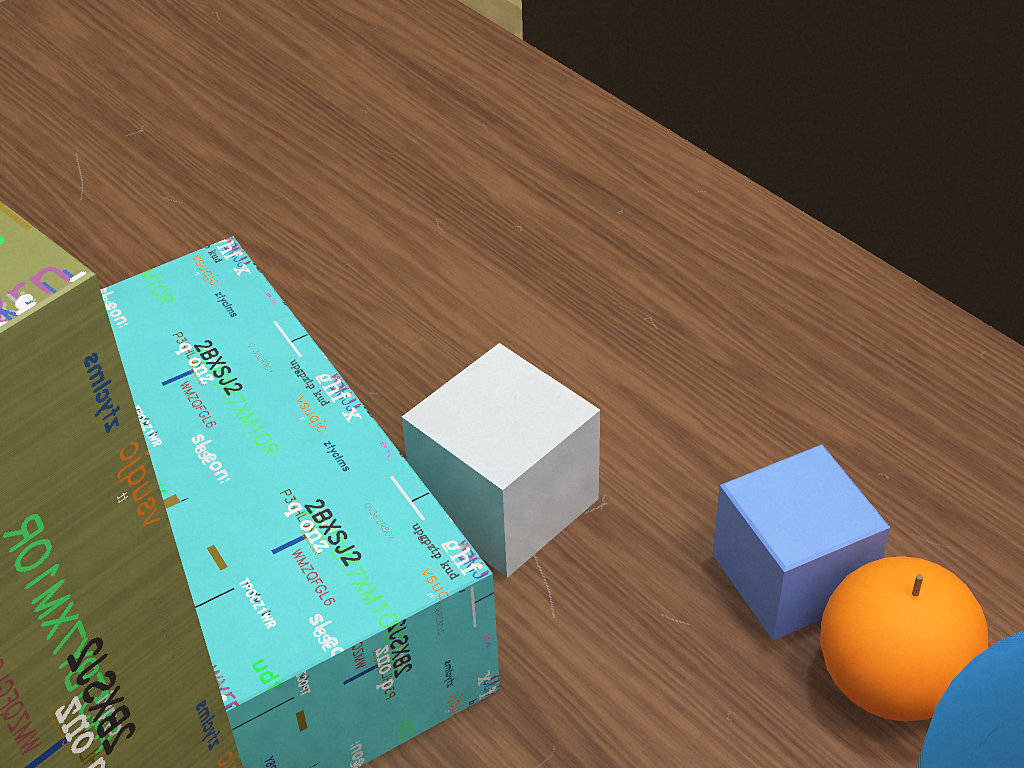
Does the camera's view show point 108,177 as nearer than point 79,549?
No

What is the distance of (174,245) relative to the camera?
0.788 m

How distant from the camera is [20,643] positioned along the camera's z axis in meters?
0.378

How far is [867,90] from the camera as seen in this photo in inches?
40.97

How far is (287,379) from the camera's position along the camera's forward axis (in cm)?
61.7

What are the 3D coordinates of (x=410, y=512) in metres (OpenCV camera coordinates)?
(-0.037, 0.046, 0.569)

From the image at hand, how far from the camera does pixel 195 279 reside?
0.658 m

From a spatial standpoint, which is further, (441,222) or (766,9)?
(766,9)

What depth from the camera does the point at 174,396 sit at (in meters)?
0.612

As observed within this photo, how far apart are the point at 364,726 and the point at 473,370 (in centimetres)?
15.5

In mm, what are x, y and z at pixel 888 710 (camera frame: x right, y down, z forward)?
(135, 117, 566)

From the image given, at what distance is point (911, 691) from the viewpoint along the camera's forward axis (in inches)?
21.94

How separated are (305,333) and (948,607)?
26.9 centimetres

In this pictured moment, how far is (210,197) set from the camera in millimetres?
813

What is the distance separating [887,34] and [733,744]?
0.569 meters

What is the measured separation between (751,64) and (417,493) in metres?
0.634

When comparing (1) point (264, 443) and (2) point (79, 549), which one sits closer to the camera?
(2) point (79, 549)
